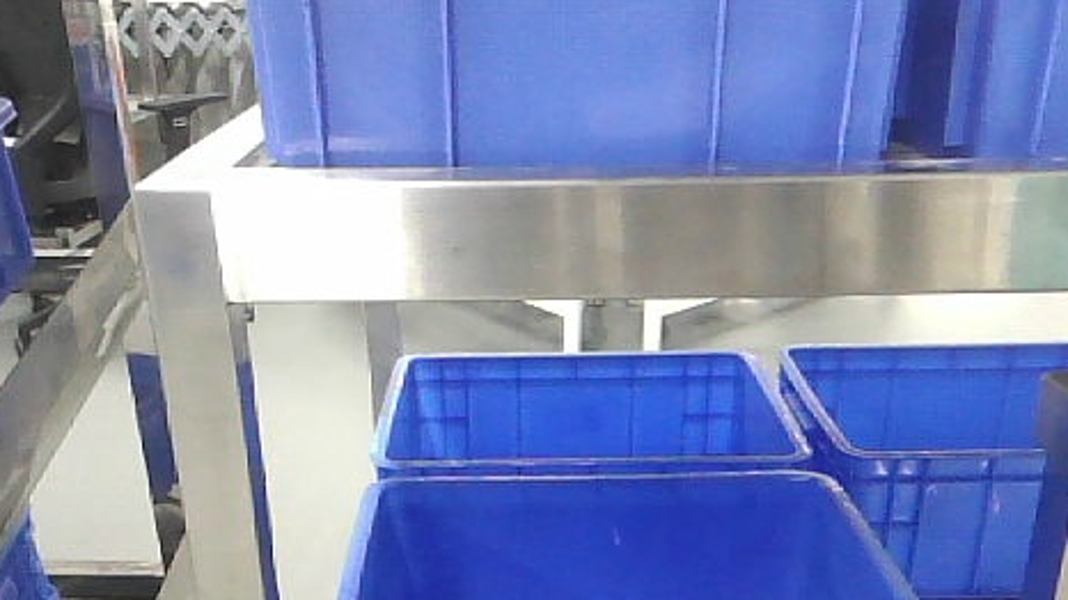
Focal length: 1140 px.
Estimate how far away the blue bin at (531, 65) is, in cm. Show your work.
True size ≈ 32.0 cm
Endpoints: (257, 65), (894, 65)
Size in pixels = 894 - 257 = 637 px
Distance from the camera = focal length × true size / size in pixels = 1140 × 32.0 / 637 = 57.3 cm
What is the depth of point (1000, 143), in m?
0.605
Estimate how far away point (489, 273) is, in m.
0.558
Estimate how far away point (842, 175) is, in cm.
54.6
